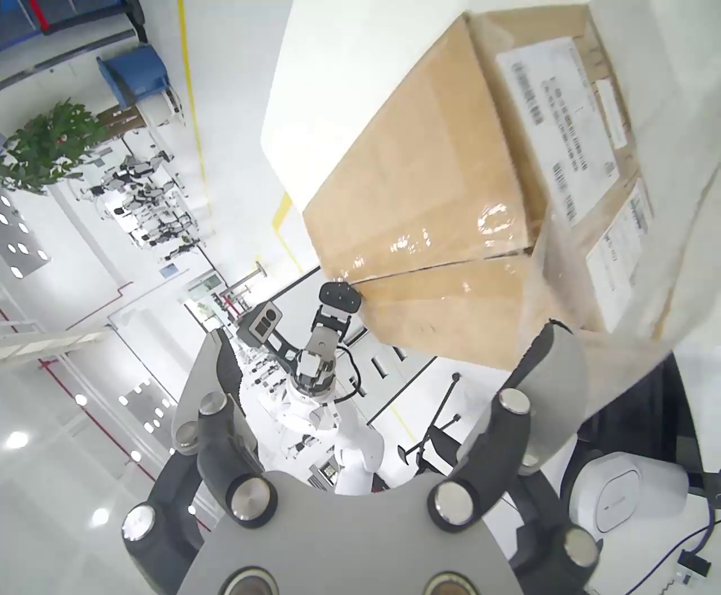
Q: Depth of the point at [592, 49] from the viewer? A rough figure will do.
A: Maybe 17 cm.
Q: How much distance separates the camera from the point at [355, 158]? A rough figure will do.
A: That's 24 cm.
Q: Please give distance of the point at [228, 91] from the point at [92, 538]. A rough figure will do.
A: Around 474 cm, point to point.
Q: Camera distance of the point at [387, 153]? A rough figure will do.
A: The camera is 21 cm from the point at [387, 153].
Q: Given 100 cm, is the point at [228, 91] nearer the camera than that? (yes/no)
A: No
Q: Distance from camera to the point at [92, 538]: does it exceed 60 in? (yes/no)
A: Yes
